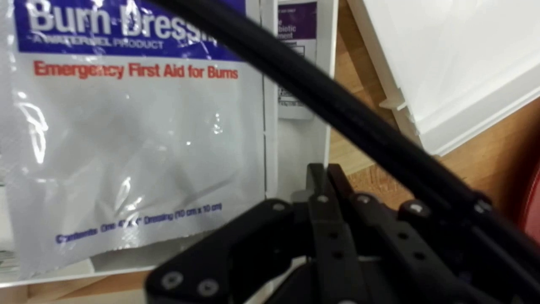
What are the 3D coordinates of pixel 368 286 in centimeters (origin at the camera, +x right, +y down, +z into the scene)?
(2.6, 3.5, 8.1)

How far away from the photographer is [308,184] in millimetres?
156

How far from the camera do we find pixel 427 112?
218 millimetres

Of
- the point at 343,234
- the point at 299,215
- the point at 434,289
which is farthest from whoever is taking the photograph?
the point at 299,215

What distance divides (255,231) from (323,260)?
2.8 centimetres

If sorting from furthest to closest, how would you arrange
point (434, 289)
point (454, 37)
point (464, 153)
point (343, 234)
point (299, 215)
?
1. point (464, 153)
2. point (454, 37)
3. point (299, 215)
4. point (343, 234)
5. point (434, 289)

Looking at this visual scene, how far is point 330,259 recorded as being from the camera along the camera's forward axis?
0.09m

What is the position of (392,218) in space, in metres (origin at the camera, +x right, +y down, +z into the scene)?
(0.043, 0.023, 0.109)

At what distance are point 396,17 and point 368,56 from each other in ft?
0.10

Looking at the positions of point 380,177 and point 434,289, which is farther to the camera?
point 380,177

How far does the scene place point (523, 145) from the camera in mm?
248

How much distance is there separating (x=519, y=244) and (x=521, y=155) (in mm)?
199

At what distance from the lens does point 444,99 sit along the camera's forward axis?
21.8 centimetres

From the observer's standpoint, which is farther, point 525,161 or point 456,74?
point 525,161

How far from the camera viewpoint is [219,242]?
0.10m

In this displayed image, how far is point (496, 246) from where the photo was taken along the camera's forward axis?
9.7 cm

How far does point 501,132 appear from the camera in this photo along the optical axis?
0.24 meters

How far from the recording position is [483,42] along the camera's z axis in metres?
0.21

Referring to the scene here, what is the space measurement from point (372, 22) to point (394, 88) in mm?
41

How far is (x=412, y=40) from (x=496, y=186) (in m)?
0.14

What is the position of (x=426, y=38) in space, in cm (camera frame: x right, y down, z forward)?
(10.4, -7.6, 20.6)

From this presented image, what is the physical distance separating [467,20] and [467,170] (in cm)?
11.1

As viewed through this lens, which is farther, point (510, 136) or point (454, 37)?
point (510, 136)
